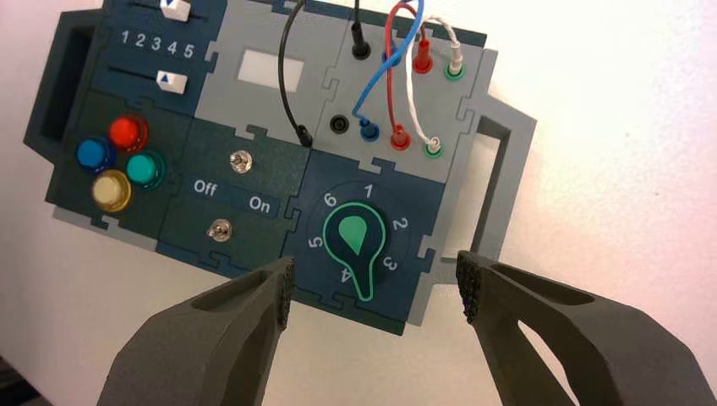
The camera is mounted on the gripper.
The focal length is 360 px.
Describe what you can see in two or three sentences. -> A panel made of interlocking grey and dark pieces lies on a pale surface, with handles at its ends. It carries coloured push buttons, sliders, toggle switches, a rotary dial and sockets with coloured cables plugged in. Two dark gripper fingers reach in from the bottom of the view.
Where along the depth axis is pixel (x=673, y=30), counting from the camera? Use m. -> 0.262 m.
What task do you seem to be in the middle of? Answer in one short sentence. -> I seem to be about to operate one of the controls on a panel, though which one isn't clear.
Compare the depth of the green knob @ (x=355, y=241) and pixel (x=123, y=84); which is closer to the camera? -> The green knob @ (x=355, y=241).
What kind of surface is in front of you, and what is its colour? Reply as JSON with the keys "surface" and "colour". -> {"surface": "smooth, plain flat surface", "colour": "off-white"}
